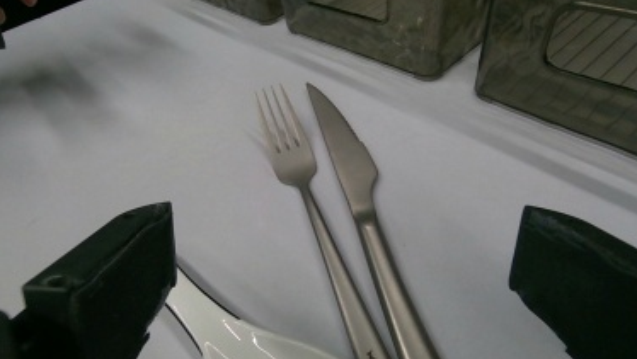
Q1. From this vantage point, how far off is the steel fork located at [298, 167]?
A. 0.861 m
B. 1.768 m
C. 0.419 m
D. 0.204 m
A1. D

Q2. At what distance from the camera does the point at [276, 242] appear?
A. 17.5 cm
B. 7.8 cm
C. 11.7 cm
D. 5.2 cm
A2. A

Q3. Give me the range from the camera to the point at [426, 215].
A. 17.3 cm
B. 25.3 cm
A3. A

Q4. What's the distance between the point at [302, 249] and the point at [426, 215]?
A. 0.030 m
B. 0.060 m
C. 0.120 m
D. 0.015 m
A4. B

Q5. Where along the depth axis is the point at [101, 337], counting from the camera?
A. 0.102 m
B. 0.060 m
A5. B

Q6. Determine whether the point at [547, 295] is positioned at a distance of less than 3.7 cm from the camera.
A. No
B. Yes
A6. A

